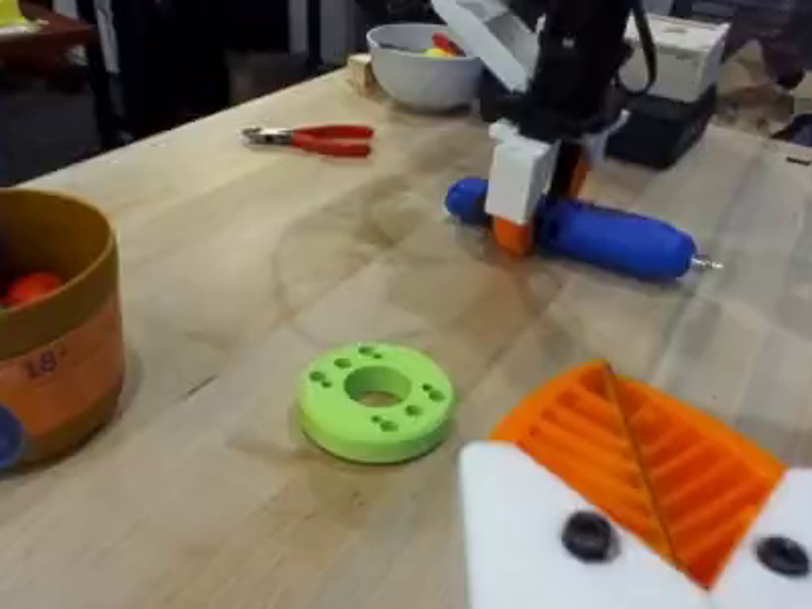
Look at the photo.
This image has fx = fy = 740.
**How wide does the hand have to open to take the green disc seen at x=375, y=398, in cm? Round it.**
9 cm

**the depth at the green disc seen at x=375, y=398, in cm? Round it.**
44 cm

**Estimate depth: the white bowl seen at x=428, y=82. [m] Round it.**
0.83 m

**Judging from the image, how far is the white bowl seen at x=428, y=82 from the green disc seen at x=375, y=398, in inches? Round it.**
20 in

